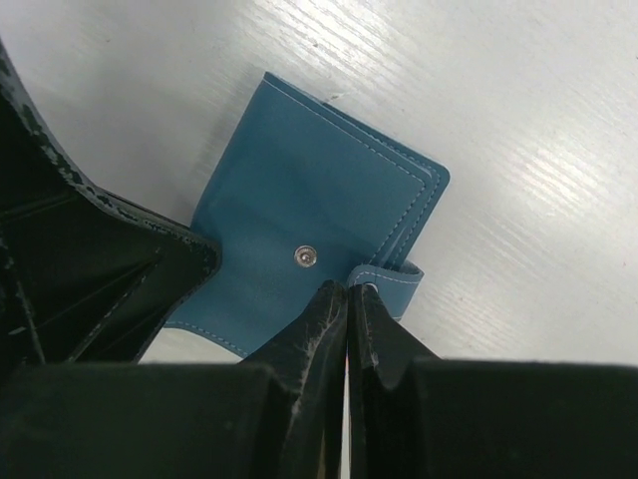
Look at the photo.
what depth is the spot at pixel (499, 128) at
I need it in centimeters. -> 16.9 centimeters
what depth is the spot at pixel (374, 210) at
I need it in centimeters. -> 16.6 centimeters
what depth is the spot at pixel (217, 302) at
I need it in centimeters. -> 18.0 centimeters
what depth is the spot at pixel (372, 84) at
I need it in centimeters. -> 16.2 centimeters
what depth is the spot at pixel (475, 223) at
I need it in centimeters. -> 18.2 centimeters
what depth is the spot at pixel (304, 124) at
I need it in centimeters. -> 15.5 centimeters
